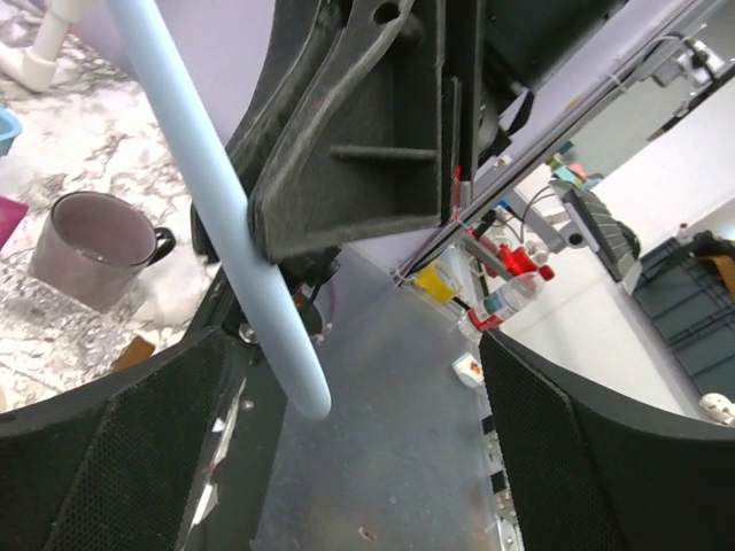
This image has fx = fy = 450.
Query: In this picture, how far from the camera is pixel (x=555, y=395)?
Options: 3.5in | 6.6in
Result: 3.5in
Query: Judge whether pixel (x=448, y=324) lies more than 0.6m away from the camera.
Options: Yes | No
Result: Yes
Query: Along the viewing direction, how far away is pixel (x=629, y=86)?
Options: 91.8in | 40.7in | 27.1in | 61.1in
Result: 27.1in
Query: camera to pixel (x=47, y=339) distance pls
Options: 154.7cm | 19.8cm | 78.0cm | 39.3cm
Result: 39.3cm
